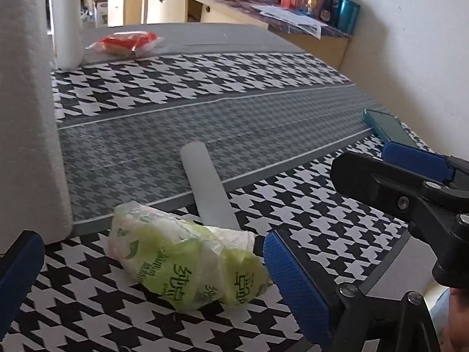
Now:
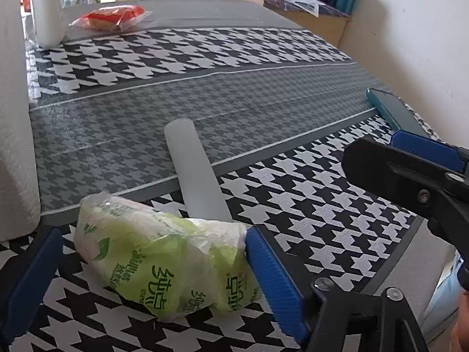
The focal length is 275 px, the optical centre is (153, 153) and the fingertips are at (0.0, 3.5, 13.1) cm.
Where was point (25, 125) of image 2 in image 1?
[58, 144]
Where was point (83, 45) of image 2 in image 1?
[101, 69]
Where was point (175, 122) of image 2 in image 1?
[189, 145]
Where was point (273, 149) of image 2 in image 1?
[275, 168]
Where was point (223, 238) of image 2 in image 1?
[234, 243]
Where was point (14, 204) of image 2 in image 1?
[56, 212]
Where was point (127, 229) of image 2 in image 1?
[154, 233]
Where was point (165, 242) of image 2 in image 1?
[185, 244]
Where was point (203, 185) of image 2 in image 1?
[215, 200]
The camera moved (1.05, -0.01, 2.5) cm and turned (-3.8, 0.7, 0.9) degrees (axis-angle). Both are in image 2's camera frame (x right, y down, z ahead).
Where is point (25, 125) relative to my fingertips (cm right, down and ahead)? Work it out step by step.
Same point in image 1: (58, 144)
Lens distortion: too large to triangulate
Estimated depth ≈ 15.1 cm
Right of the camera ≈ -7.6 cm
Down from the camera ≈ -1.7 cm
From the fingertips = (right, down, depth) − fingertips = (-7.6, -1.7, 15.1) − (0.0, 3.5, 13.1) = (-7.6, -5.2, 2.0) cm
If I closed now, would that point be between the fingertips? no
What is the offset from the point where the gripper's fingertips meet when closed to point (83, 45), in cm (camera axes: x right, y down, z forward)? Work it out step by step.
Same point in image 1: (101, 69)
Lens distortion: too large to triangulate
Estimated depth ≈ 29.9 cm
Right of the camera ≈ -8.1 cm
Down from the camera ≈ -12.7 cm
From the fingertips = (right, down, depth) − fingertips = (-8.1, -12.7, 29.9) − (0.0, 3.5, 13.1) = (-8.1, -16.2, 16.8) cm
If I closed now, would that point be between the fingertips? no
